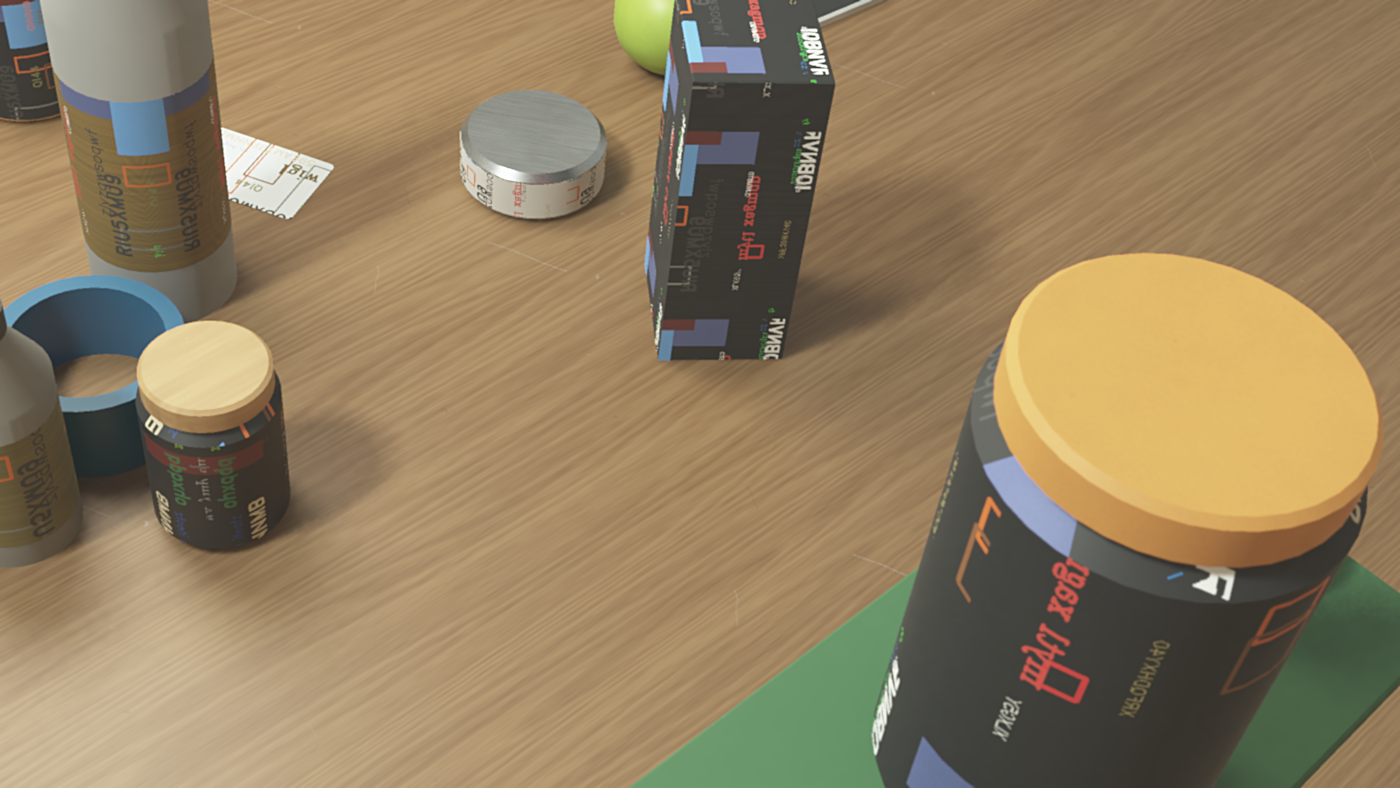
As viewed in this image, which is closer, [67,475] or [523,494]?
[67,475]

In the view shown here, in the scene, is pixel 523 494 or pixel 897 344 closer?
pixel 523 494

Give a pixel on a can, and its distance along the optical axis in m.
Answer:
[532, 154], 1.051 m

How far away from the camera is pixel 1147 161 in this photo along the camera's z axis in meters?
1.164

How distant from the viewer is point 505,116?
1073mm

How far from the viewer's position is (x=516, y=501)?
919mm

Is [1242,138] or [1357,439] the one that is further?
[1242,138]

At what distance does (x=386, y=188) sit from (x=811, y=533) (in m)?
0.339

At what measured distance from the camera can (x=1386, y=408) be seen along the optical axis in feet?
3.384

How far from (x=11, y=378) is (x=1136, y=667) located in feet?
1.885

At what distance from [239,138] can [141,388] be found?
1.016 feet

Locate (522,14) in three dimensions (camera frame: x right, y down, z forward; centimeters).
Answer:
(-11.6, -24.9, 120.3)

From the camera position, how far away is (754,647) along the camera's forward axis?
873 millimetres

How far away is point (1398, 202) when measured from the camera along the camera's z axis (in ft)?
3.814

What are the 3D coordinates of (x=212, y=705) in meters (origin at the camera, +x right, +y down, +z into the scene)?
(-0.218, 0.139, 0.820)

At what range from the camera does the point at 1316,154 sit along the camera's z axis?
1.188 meters

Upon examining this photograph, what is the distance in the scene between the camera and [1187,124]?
3.924 ft

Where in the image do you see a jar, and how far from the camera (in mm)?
[213,434], 821 mm

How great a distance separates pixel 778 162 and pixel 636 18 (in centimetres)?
26.7
